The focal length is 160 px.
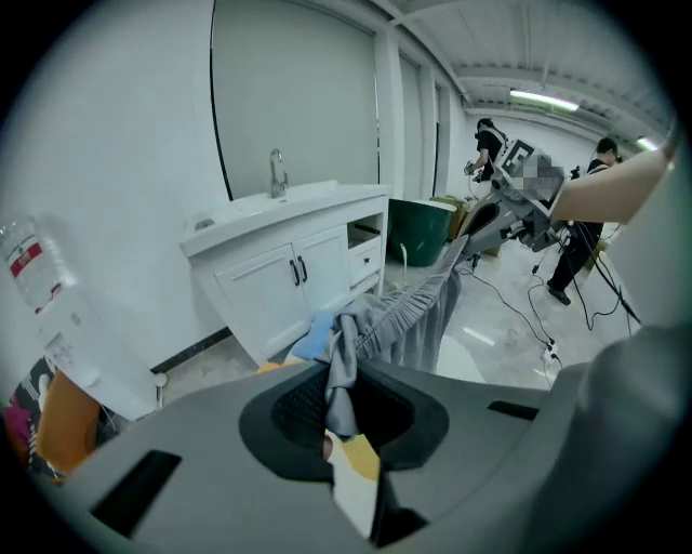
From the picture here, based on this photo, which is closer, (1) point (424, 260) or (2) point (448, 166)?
(1) point (424, 260)

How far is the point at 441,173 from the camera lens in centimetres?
247.4

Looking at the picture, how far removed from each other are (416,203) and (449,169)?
7.977ft

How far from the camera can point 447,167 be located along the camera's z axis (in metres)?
2.35

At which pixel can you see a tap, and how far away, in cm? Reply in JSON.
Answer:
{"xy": [276, 189], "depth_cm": 81.0}

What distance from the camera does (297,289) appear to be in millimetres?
684

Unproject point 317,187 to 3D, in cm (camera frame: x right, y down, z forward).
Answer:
(-17.1, -61.2, 100.8)

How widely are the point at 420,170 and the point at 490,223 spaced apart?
255.2 centimetres

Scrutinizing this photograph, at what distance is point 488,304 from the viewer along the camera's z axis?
1.06 m

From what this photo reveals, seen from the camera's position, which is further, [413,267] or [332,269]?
[413,267]

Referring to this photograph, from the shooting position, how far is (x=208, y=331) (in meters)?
0.86

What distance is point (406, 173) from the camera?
5.982ft

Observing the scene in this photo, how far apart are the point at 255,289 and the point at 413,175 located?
242.5 cm

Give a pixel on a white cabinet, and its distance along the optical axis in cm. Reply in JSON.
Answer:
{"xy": [292, 277], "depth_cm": 64.2}

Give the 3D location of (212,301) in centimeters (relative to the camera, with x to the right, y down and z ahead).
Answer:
(-42.7, 7.5, 45.0)

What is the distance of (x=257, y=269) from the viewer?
1.728 ft

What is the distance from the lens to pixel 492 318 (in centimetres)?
94.8

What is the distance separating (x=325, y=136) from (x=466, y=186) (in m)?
2.76

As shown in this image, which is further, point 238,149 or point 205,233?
point 238,149
